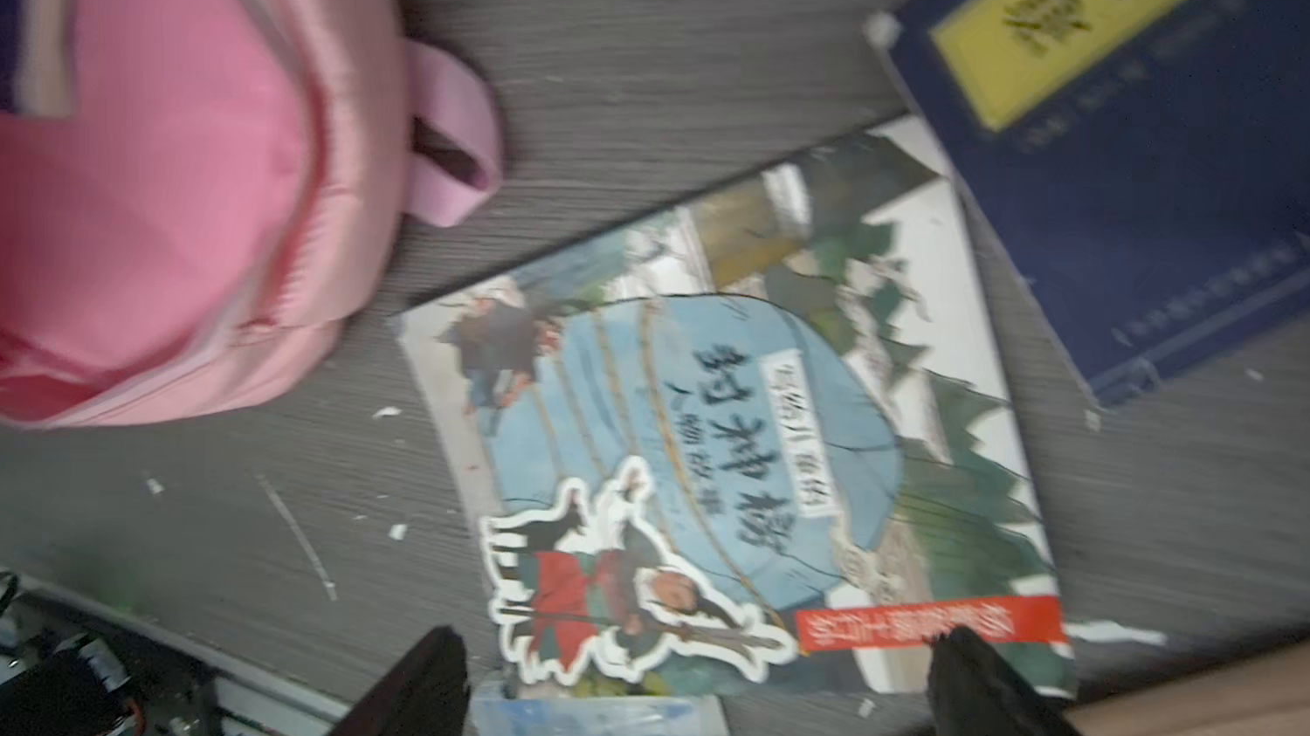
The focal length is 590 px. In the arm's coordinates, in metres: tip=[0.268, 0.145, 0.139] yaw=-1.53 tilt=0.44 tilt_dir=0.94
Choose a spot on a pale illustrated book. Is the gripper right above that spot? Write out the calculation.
Pale illustrated book: at (745, 428)
Going straight down, the gripper lands at: (852, 406)
Error right in the image ~ -0.040 m
Error up in the image ~ -0.013 m
Image right, in the arm's axes = (cos(yaw), sin(yaw)) = (cos(-1.53), sin(-1.53)) = (0.041, -0.999)
Image up, in the arm's axes = (-sin(yaw), cos(yaw)) = (0.999, 0.041)
Move = error right * image right + error up * image up = -0.040 * (0.041, -0.999) + (-0.013) * (0.999, 0.041) = (-0.015, 0.039) m
Target = tip + move = (0.268, 0.145) + (-0.015, 0.039) = (0.253, 0.184) m
Distance to move = sqrt((-0.015)**2 + 0.039**2) = 0.042 m
Lined up (within 0.02 m)? 0.042 >= 0.02, so no
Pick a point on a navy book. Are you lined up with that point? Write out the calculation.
Navy book: at (1218, 110)
Going straight down, the gripper lands at: (852, 406)
Error right in the image ~ 0.091 m
Error up in the image ~ 0.089 m
Image right, in the arm's axes = (cos(yaw), sin(yaw)) = (cos(-1.53), sin(-1.53)) = (0.041, -0.999)
Image up, in the arm's axes = (-sin(yaw), cos(yaw)) = (0.999, 0.041)
Move = error right * image right + error up * image up = 0.091 * (0.041, -0.999) + 0.089 * (0.999, 0.041) = (0.093, -0.087) m
Target = tip + move = (0.268, 0.145) + (0.093, -0.087) = (0.361, 0.058) m
Distance to move = sqrt(0.093**2 + (-0.087)**2) = 0.127 m
Lined up (within 0.02 m)? 0.127 >= 0.02, so no
